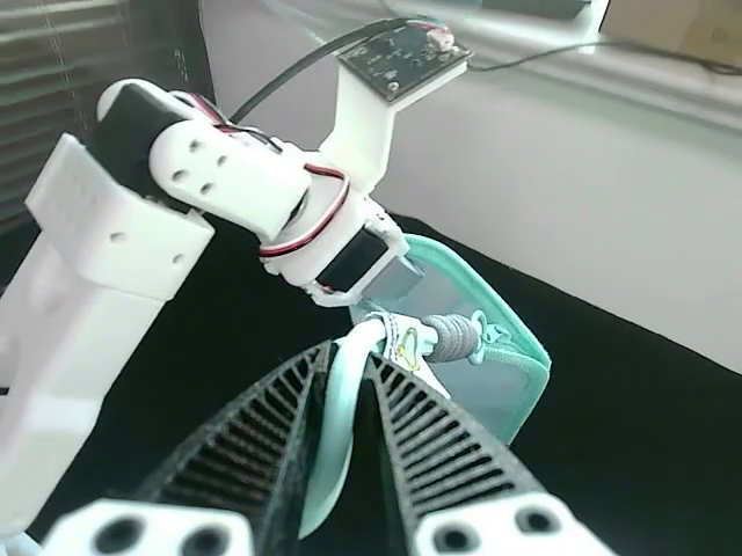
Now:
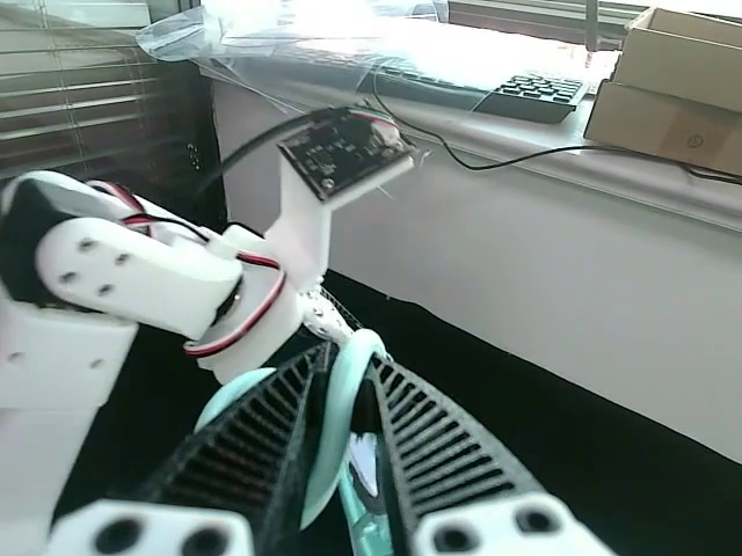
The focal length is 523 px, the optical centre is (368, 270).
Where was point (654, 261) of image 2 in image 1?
[666, 169]
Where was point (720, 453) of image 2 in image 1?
[718, 365]
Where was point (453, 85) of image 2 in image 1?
out of view
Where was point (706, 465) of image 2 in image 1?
[704, 376]
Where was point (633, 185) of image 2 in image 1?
[649, 86]
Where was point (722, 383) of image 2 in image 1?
[727, 296]
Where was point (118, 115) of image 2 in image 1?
[97, 19]
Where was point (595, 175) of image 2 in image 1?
[609, 75]
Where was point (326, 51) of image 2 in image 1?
out of view
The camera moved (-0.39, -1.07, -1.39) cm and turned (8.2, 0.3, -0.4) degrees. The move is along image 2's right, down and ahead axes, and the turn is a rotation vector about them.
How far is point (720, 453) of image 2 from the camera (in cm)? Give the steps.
In image 1: (718, 365)
Lens distortion: small
Corrected for the turn = (718, 365) rotated by (-8.2, -0.3, 0.4) degrees = (726, 447)
Shift in x = 726 − 720 = 6 px, too small to triangulate
Depth ≈ 52.7 cm
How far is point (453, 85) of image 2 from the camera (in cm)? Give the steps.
In image 1: out of view, so can't triangulate
Depth ≈ 53.9 cm
